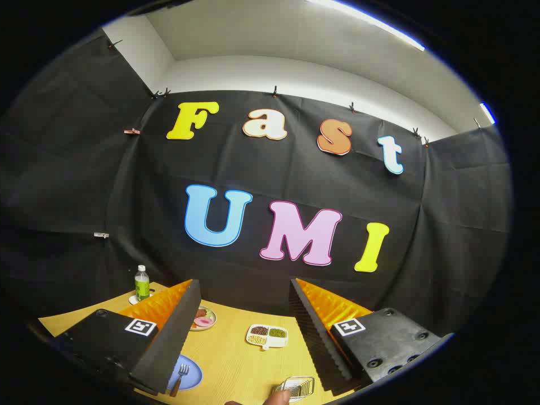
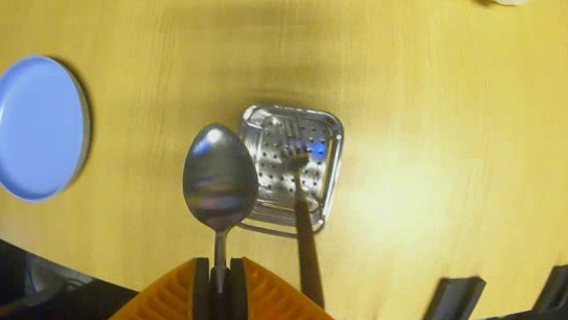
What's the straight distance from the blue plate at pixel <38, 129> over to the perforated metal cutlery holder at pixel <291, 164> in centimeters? Around 33.9 centimetres.
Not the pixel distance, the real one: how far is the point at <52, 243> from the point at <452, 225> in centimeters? Around 50.3 centimetres.
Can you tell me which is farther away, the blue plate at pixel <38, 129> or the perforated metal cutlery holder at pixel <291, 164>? The blue plate.
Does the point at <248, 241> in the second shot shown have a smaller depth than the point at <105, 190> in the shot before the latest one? Yes.
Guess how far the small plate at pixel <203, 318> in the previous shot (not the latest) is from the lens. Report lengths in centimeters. Around 57.1 centimetres.
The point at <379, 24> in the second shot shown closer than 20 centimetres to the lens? No.
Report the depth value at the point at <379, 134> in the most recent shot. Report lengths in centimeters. Around 32.8 centimetres.
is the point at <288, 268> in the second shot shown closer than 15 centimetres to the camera No.
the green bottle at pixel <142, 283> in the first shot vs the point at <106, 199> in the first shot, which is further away The point at <106, 199> in the first shot.
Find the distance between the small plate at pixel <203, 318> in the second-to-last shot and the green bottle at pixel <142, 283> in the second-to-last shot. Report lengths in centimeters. Around 30.3 centimetres.
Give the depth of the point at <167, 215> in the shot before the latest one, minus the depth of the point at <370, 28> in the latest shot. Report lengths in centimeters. 54.6 centimetres.
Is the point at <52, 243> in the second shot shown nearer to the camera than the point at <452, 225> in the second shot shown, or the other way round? The point at <452, 225> in the second shot shown.
